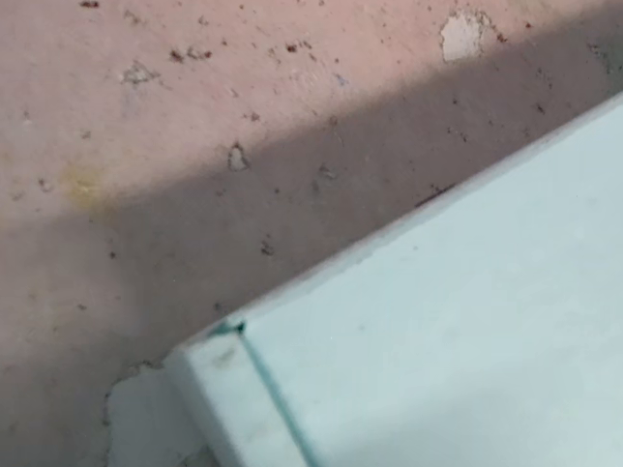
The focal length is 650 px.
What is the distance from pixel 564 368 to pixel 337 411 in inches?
1.46

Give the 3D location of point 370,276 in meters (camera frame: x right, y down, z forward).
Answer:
(0.009, 0.006, 0.089)

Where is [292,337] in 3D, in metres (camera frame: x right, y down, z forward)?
(-0.002, 0.013, 0.084)

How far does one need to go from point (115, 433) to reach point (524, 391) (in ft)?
0.221

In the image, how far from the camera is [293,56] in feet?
0.460

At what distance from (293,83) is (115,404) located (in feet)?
0.214

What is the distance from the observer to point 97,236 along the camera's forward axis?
4.84 inches

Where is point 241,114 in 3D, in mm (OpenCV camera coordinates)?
(-12, -21, 134)

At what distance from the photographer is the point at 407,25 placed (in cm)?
15.0

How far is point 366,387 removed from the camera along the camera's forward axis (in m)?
0.085

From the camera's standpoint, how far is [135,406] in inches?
4.66

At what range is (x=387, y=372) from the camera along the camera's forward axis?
8.6cm

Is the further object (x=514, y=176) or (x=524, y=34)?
(x=524, y=34)

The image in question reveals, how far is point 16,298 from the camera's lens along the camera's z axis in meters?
0.118

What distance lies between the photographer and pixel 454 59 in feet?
0.497

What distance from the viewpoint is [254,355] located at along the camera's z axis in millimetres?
83

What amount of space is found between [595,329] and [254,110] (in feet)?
0.251

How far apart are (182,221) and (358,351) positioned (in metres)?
0.053
